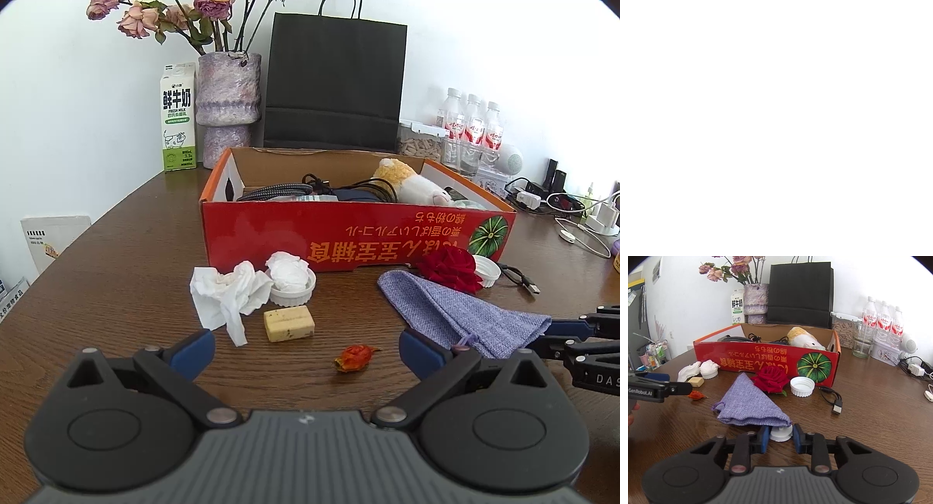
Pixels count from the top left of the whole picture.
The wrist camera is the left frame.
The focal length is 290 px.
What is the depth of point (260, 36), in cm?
48.5
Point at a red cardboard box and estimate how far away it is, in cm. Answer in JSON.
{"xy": [348, 236], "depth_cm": 24.4}
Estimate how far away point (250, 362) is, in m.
0.176
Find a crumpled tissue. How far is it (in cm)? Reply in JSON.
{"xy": [228, 295], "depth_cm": 18.9}
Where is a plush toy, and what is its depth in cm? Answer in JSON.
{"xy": [411, 182], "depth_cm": 34.6}
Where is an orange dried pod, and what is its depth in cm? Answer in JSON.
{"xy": [355, 358], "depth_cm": 16.6}
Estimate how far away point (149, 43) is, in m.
0.468
